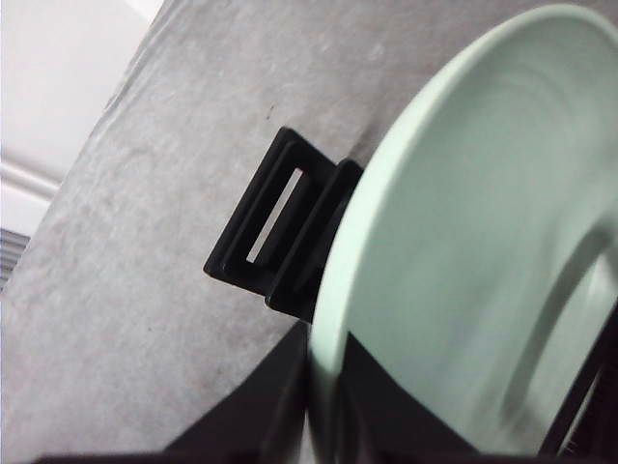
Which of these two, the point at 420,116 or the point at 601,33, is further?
the point at 601,33

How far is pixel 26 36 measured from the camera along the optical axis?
1.077m

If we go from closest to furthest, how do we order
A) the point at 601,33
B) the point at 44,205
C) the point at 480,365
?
the point at 601,33, the point at 480,365, the point at 44,205

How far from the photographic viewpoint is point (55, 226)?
0.610 meters

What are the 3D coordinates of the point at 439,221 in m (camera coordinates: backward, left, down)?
(-0.130, -0.037, -0.003)

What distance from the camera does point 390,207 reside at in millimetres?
116

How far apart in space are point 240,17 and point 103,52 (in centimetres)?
88.8

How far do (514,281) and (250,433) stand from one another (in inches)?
4.94

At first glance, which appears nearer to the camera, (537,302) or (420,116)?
(420,116)

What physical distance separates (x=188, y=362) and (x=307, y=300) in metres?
0.165

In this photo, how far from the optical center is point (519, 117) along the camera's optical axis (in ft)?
0.448

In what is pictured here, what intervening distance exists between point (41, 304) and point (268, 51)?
428 millimetres

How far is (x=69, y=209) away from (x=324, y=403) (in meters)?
0.619

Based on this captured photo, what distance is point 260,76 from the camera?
0.465 meters

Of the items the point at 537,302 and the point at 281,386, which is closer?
the point at 281,386

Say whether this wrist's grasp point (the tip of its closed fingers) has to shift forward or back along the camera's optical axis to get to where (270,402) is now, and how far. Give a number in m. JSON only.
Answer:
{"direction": "back", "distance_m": 0.043}

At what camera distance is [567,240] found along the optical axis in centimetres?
17.7

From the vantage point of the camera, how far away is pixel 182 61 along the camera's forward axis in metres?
0.565

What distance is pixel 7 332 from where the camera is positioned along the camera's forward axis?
589 mm

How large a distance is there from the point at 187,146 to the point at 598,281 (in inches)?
16.68

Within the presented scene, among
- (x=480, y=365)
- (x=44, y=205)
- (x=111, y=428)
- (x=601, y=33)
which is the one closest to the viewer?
(x=601, y=33)

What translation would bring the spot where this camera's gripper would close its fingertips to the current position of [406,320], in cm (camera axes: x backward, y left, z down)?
(-0.8, -2.6, -0.3)

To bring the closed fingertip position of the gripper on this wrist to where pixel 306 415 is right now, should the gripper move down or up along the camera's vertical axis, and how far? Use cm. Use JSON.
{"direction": "down", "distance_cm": 1.8}

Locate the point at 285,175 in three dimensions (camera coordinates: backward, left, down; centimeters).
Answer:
(-29.9, 2.2, -3.8)

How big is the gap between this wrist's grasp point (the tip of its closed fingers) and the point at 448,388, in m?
0.057

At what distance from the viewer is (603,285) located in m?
0.197

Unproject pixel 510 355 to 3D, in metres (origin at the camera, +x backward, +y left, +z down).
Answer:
(-0.170, -0.075, 0.048)
